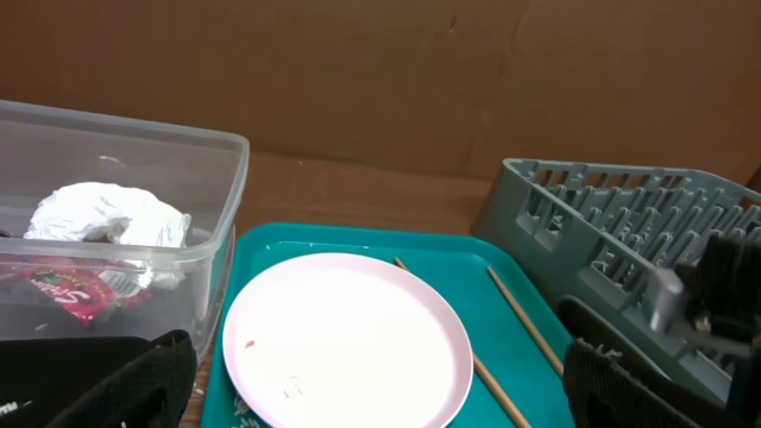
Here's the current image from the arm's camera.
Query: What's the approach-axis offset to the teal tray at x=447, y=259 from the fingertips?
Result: Around 11.9 inches forward.
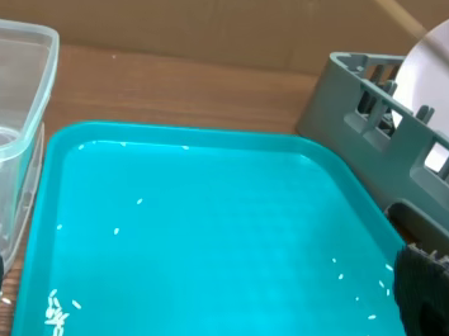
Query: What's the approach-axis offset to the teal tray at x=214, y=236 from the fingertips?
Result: Around 7.1 inches forward.
